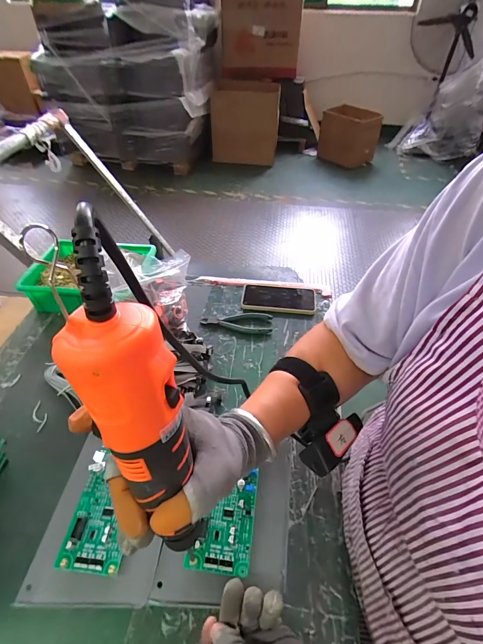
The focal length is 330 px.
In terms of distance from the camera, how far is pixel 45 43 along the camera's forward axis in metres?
2.027

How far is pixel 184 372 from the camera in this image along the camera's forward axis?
0.544 m

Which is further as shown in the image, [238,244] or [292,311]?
[238,244]

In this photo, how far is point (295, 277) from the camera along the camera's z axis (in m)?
1.637

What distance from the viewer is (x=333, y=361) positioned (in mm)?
325

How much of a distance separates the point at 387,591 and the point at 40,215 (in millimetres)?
2730

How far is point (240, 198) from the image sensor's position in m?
2.702

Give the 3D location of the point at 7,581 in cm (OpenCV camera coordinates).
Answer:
(-27.2, 30.3, 38.5)

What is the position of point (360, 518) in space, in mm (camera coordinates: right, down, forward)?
(123, 205, 343)

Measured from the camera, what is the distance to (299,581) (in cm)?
38.9

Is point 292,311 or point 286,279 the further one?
point 286,279

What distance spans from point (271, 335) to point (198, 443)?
449 millimetres

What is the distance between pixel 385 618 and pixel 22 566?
406 millimetres

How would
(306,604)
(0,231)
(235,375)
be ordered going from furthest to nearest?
(0,231)
(235,375)
(306,604)

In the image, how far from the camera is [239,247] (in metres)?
2.427

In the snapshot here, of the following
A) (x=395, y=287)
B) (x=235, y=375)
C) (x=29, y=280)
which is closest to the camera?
(x=395, y=287)

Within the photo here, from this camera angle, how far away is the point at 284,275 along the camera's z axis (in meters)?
1.618

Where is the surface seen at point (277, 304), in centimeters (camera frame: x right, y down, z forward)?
(7.6, -3.8, 70.2)

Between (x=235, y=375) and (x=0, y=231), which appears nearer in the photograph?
(x=235, y=375)

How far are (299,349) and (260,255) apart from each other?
2110 millimetres

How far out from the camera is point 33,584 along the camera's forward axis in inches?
12.96

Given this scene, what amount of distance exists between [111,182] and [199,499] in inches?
58.62

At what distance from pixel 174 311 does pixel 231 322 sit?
12.9 cm
